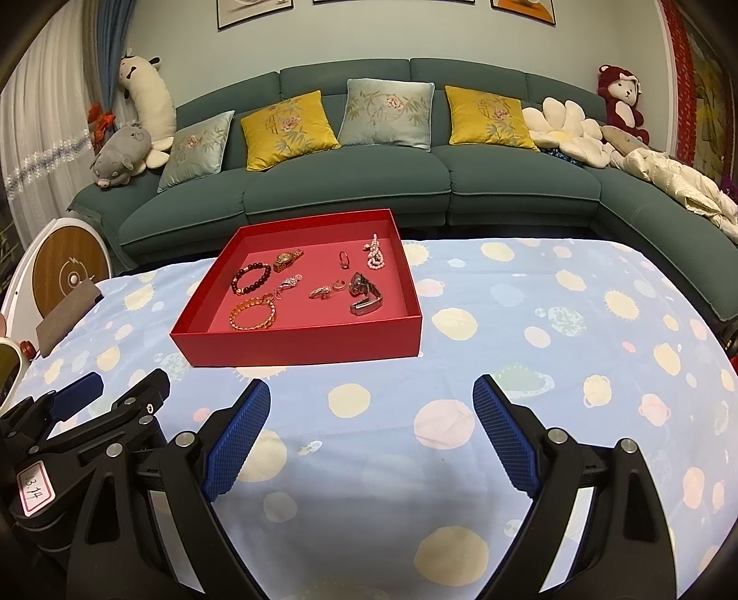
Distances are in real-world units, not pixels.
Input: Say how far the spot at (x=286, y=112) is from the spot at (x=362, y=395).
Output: 1.32 m
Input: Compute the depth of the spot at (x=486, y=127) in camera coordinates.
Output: 1.02 m
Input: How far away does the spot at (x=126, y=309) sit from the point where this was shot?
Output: 0.35 m
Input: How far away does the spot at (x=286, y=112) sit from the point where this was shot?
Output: 1.07 m
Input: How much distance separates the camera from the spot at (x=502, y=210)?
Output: 0.89 m
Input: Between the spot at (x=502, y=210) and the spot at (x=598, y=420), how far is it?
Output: 0.87 m
